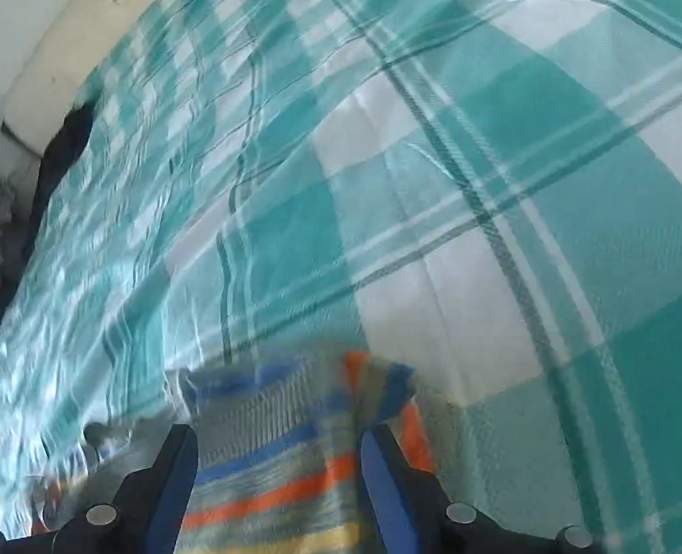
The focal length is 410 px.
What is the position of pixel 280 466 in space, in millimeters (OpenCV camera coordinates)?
(-27, 89, 177)

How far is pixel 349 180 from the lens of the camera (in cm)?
25.5

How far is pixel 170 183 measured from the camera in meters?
0.525

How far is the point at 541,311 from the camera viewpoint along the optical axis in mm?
149

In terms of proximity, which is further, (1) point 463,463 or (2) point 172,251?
(2) point 172,251

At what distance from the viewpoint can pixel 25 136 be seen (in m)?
1.307

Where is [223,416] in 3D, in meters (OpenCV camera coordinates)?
(-0.064, 0.076, 0.210)

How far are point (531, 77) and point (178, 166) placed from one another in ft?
1.593

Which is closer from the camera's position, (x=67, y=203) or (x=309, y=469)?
(x=309, y=469)

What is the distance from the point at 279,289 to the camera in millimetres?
241

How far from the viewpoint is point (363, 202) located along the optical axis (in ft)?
0.783

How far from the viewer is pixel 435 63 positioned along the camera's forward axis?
26.6 centimetres

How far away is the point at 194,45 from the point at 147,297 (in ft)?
2.731

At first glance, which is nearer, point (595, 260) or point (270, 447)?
point (595, 260)

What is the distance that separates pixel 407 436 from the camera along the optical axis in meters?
0.154

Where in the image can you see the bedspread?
(537, 170)

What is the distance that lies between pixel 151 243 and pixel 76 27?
1.233m

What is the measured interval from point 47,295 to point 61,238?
11.59 inches
